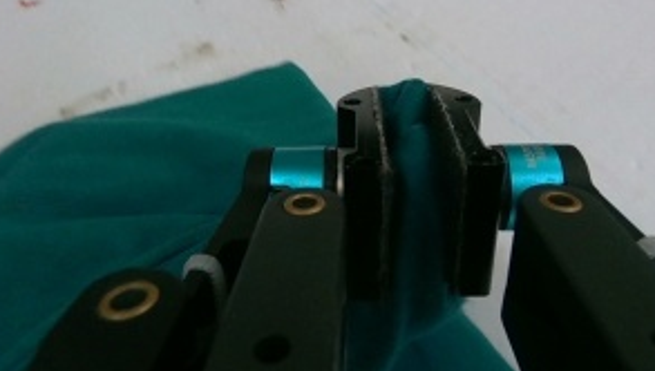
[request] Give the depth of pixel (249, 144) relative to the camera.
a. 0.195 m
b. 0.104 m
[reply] a
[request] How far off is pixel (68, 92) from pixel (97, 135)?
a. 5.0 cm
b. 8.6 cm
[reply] a
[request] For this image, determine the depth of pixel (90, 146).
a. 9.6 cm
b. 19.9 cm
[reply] b
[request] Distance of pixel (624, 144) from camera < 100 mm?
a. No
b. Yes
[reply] a
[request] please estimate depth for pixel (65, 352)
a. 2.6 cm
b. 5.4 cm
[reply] b
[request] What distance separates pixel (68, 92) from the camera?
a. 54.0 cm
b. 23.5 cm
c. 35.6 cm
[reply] b
